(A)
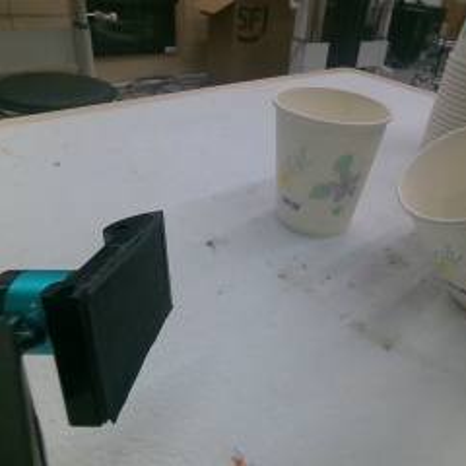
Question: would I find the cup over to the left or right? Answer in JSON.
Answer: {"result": "right"}

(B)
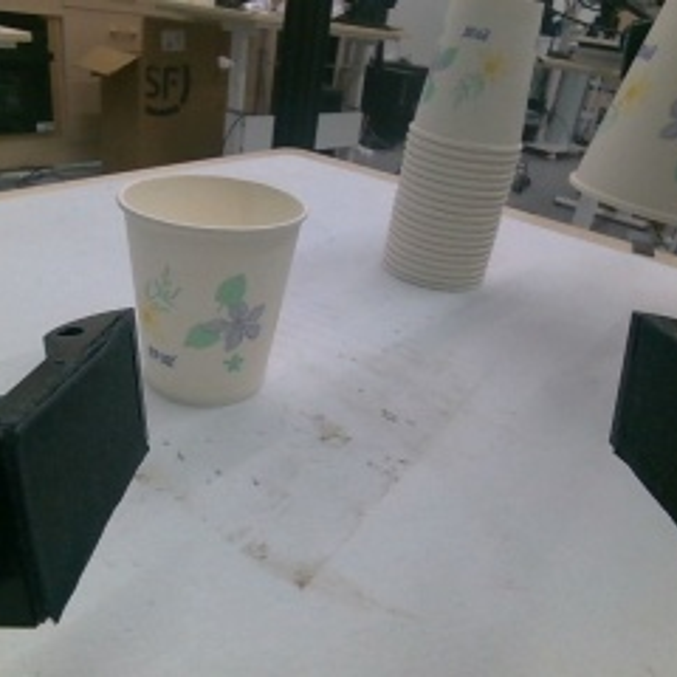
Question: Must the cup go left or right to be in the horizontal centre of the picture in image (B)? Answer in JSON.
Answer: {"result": "right"}

